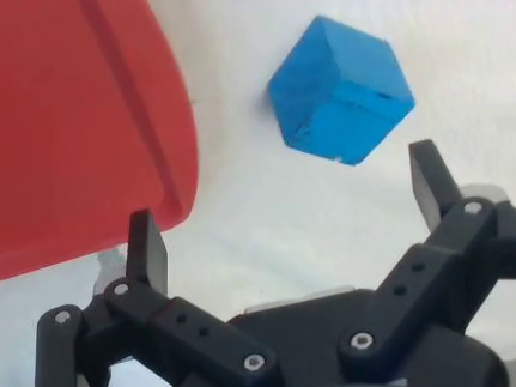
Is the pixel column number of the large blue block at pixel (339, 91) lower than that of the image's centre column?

no

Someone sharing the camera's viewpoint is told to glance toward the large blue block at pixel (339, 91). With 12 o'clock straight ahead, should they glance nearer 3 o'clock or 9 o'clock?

3 o'clock

